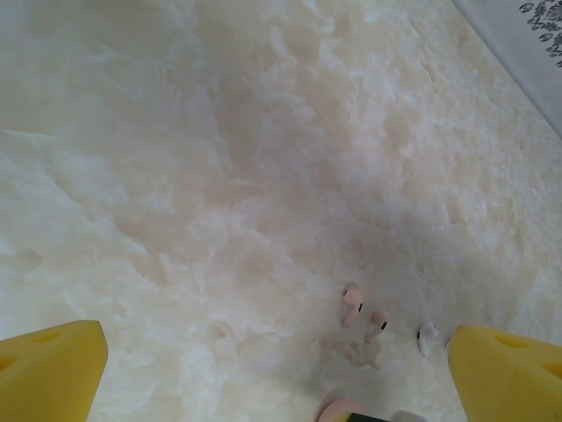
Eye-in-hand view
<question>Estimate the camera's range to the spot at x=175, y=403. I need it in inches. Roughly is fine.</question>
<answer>Somewhere near 9 in.</answer>
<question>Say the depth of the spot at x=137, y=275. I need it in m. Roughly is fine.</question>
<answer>0.21 m from the camera.</answer>
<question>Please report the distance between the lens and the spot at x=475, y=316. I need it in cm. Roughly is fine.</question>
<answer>41 cm.</answer>
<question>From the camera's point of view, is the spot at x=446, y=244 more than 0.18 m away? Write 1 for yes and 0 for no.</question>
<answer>1</answer>
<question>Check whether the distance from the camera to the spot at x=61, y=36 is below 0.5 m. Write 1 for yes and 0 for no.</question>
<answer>1</answer>
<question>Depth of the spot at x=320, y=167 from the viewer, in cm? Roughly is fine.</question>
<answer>The depth is 30 cm.</answer>
